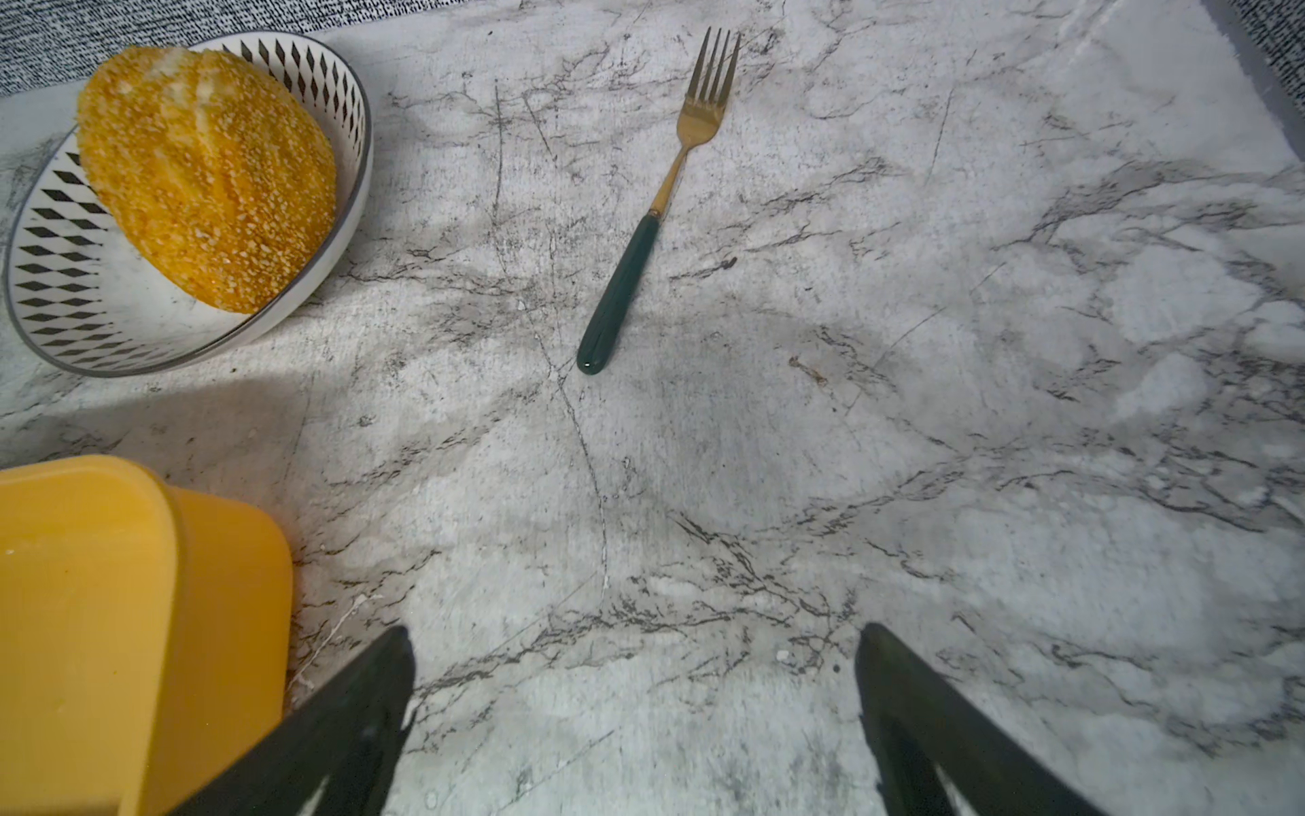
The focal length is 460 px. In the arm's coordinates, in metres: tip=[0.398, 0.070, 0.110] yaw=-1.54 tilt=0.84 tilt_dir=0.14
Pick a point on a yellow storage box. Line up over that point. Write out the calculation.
Yellow storage box: pixel (107, 620)
Where the gripper would land: (668, 624)
Gap right in the image: about -0.261 m
Gap up in the image: about -0.004 m
Image right, in the arm's axes = (cos(yaw), sin(yaw)) = (cos(-1.54), sin(-1.54)) = (0.031, -1.000)
Image up, in the arm's axes = (-sin(yaw), cos(yaw)) = (1.000, 0.031)
Move = gap right * image right + gap up * image up = -0.261 * (0.031, -1.000) + (-0.004) * (1.000, 0.031) = (-0.012, 0.261) m
Goal = tip + move = (0.398, 0.070) + (-0.012, 0.261) = (0.386, 0.331) m
Distance to move = sqrt((-0.012)^2 + 0.261^2) = 0.261 m
Lined up before moving (within 0.02 m)? 0.261 >= 0.02, so no
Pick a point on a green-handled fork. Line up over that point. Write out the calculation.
Green-handled fork: pixel (657, 205)
Where the gripper would land: (668, 624)
Gap right in the image: about -0.002 m
Gap up in the image: about 0.187 m
Image right, in the arm's axes = (cos(yaw), sin(yaw)) = (cos(-1.54), sin(-1.54)) = (0.031, -1.000)
Image up, in the arm's axes = (-sin(yaw), cos(yaw)) = (1.000, 0.031)
Move = gap right * image right + gap up * image up = -0.002 * (0.031, -1.000) + 0.187 * (1.000, 0.031) = (0.187, 0.008) m
Goal = tip + move = (0.398, 0.070) + (0.187, 0.008) = (0.585, 0.078) m
Distance to move = sqrt(0.187^2 + 0.008^2) = 0.187 m
Lined up before moving (within 0.02 m)? 0.187 >= 0.02, so no
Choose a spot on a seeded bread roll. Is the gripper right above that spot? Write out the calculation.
Seeded bread roll: pixel (205, 168)
Where the gripper would land: (668, 624)
Gap right in the image: about -0.200 m
Gap up in the image: about 0.172 m
Image right, in the arm's axes = (cos(yaw), sin(yaw)) = (cos(-1.54), sin(-1.54)) = (0.031, -1.000)
Image up, in the arm's axes = (-sin(yaw), cos(yaw)) = (1.000, 0.031)
Move = gap right * image right + gap up * image up = -0.200 * (0.031, -1.000) + 0.172 * (1.000, 0.031) = (0.166, 0.205) m
Goal = tip + move = (0.398, 0.070) + (0.166, 0.205) = (0.564, 0.275) m
Distance to move = sqrt(0.166^2 + 0.205^2) = 0.264 m
Lined up (within 0.02 m)? 0.264 >= 0.02, so no
